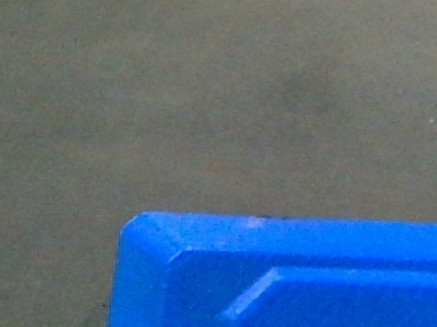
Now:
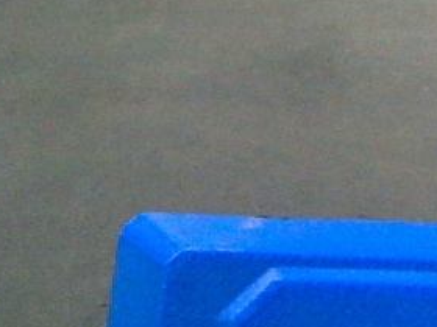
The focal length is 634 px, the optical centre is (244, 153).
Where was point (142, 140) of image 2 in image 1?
[115, 187]
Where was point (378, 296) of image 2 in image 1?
on the gripper
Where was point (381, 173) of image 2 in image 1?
hidden
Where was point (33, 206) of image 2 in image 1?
out of view
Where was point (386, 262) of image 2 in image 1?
on the gripper
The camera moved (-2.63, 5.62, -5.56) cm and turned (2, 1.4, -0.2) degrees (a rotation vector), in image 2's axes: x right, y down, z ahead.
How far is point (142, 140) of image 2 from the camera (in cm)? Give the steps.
Match in image 1: (115, 187)
Lens distortion: small
Without the rotation = (115, 187) rotated by (-2, -1.4, 0.2) degrees = (98, 209)
Disparity in y = 209 − 140 = 69 px
Pixels from centre = 209 − 153 = 56 px
Depth = (focal length × move down − pixels from centre × move ahead) ÷ disparity = (634 × 5.62 − 56 × (-5.56)) ÷ 69 = (3563.08 − (-311.36)) ÷ 69 = 3874.44 ÷ 69 = 56.2 cm
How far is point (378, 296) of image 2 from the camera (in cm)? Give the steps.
Match in image 1: it moves with the camera, so can't triangulate
Estimated depth ≈ 6.4 cm
